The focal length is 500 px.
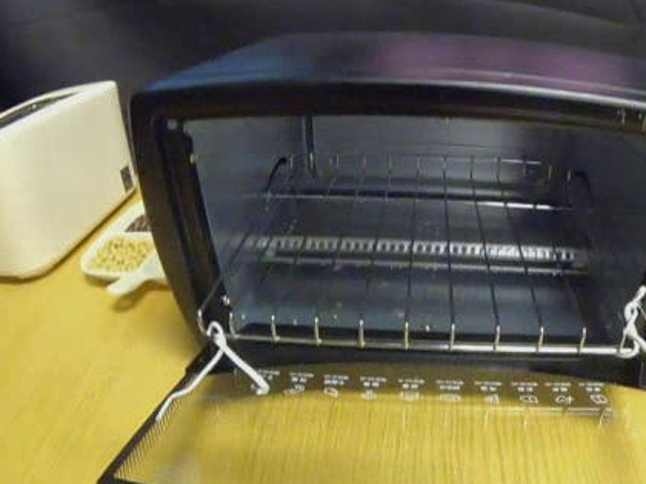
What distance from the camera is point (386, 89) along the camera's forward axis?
197 mm

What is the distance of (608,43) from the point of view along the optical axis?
580 mm

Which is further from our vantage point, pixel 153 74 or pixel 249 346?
pixel 153 74

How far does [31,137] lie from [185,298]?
28.1cm

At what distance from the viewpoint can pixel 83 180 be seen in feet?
1.628

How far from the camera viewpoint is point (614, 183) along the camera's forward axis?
30.1cm

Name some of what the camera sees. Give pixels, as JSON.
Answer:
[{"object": "toaster oven", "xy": [459, 212]}]

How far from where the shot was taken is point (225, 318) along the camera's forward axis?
0.974 feet

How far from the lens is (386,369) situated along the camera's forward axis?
0.288 metres

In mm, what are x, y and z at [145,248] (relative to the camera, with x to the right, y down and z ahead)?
(-167, 2, 452)

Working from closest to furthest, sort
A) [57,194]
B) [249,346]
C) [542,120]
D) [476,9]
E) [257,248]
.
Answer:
[542,120] < [249,346] < [257,248] < [57,194] < [476,9]

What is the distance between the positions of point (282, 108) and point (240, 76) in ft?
0.105

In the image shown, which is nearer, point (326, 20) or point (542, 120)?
point (542, 120)

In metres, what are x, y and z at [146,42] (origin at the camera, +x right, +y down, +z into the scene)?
(-0.267, -0.330, 0.641)

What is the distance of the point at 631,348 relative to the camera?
0.240 m

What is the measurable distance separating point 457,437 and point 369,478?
5.9cm

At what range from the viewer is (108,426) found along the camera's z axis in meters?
0.295

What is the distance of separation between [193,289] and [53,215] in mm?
275
